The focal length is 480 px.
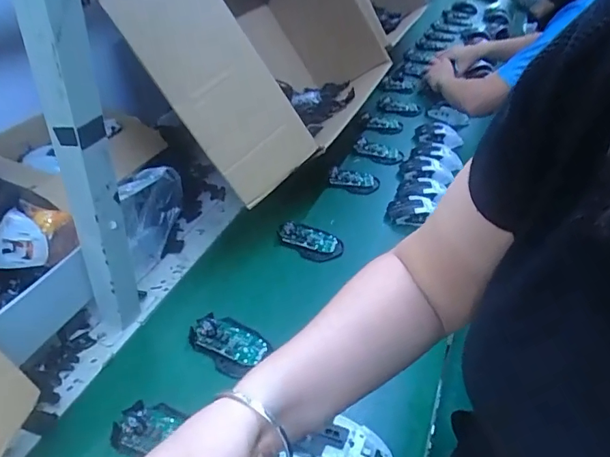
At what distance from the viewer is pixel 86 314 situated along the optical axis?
64.1 centimetres

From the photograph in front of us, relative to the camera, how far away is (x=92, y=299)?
2.075 ft

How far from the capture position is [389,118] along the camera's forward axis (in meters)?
1.206

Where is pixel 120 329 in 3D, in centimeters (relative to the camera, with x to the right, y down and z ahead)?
(-25.1, 13.7, 64.8)

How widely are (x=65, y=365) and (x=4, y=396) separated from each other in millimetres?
159

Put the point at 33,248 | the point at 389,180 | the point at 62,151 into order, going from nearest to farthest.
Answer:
the point at 62,151 < the point at 33,248 < the point at 389,180

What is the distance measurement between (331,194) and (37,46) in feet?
1.933

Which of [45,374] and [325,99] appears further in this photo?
[325,99]

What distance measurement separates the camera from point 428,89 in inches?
54.12

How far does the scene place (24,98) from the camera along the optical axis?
25.81 inches

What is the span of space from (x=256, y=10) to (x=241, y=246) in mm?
684

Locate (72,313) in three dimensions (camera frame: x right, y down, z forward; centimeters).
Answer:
(-30.0, 11.0, 61.6)

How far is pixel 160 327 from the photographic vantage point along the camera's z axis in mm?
668

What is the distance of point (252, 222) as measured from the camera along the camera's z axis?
87.4 centimetres

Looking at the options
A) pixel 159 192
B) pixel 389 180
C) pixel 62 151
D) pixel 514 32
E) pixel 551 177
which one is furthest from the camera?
pixel 514 32

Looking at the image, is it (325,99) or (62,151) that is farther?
(325,99)

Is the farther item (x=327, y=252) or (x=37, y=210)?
(x=327, y=252)

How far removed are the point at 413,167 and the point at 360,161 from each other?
112 mm

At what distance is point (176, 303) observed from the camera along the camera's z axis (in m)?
0.700

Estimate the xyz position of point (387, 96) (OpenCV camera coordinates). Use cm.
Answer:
(22.1, -35.5, 128.2)

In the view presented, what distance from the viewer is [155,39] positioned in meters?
0.715

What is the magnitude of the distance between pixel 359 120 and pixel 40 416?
0.891 m

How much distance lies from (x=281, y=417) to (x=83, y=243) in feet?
1.315
